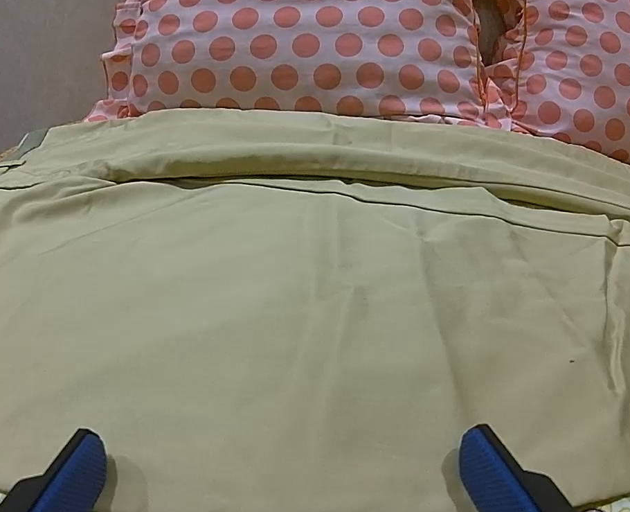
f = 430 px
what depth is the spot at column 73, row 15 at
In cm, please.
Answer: The camera sees the spot at column 73, row 15 at a depth of 51.3 cm.
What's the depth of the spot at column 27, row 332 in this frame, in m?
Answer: In camera coordinates, the spot at column 27, row 332 has a depth of 0.145 m.
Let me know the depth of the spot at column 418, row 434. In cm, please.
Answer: In camera coordinates, the spot at column 418, row 434 has a depth of 11.4 cm.
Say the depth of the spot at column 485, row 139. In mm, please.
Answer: The camera sees the spot at column 485, row 139 at a depth of 368 mm.
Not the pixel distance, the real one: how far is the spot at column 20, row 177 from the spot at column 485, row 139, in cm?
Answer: In the real scene, the spot at column 20, row 177 and the spot at column 485, row 139 are separated by 41.3 cm, point to point.
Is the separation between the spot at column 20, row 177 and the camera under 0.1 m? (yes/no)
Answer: No
